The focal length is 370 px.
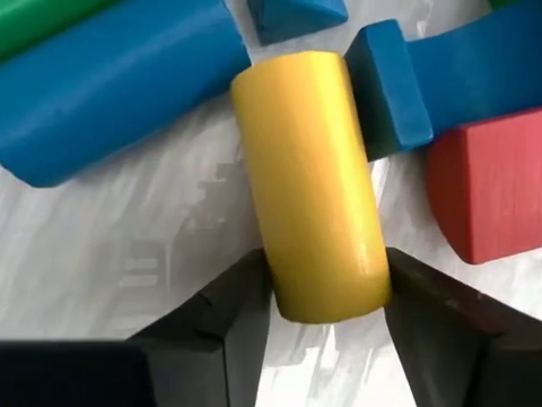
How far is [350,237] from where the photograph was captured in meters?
0.080

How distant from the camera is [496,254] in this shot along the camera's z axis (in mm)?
92

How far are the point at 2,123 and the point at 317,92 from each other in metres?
0.065

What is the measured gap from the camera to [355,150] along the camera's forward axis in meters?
0.083

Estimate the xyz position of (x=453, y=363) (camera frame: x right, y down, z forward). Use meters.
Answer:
(0.033, 0.029, 0.066)

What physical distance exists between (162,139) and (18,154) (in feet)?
0.128

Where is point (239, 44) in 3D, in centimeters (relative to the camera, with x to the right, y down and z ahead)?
(-0.7, -3.6, 8.3)

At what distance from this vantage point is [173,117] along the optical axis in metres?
0.088

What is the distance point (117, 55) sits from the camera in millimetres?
78

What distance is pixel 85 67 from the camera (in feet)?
0.254

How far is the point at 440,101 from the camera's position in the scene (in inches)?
3.85

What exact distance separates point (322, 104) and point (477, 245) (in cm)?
5.4

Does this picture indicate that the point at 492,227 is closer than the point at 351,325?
Yes

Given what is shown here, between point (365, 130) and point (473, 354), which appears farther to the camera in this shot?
point (365, 130)

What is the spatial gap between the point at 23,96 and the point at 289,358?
9.5 cm

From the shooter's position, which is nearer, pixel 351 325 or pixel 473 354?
pixel 473 354

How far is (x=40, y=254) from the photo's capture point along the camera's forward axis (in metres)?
0.107
